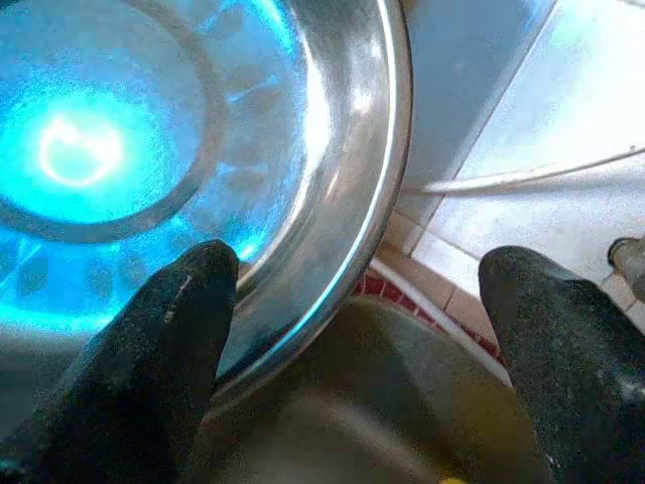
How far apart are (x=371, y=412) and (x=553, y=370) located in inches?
13.17

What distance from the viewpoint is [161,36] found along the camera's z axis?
0.376ft

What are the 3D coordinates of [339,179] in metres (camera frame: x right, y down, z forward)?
(0.005, -0.017, 0.123)

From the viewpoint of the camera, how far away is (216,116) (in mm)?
126

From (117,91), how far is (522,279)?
0.117m

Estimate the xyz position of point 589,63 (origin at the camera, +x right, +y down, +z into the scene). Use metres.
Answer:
(0.224, -0.144, 0.335)

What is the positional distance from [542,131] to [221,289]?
14.29 inches

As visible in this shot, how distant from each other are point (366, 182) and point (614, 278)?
0.351m

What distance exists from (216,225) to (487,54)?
0.338m

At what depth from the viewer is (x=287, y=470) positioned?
0.331m

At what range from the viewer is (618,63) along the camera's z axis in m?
0.327

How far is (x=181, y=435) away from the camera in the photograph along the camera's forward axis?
0.069m

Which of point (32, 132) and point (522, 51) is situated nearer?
point (32, 132)

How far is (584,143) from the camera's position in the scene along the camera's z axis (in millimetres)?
345

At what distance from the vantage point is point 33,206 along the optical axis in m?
0.114

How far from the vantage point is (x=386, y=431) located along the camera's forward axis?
1.210 ft

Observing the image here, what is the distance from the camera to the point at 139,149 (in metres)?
0.120

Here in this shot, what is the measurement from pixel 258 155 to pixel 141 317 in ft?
0.258

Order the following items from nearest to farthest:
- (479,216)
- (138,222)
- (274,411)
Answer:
(138,222)
(274,411)
(479,216)

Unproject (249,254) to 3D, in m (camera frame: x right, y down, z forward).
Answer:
(-0.024, 0.007, 0.133)

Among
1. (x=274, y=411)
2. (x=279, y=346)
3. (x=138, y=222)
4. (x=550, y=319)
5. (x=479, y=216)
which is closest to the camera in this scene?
(x=550, y=319)

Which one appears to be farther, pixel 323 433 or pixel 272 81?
pixel 323 433

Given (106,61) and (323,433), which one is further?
(323,433)
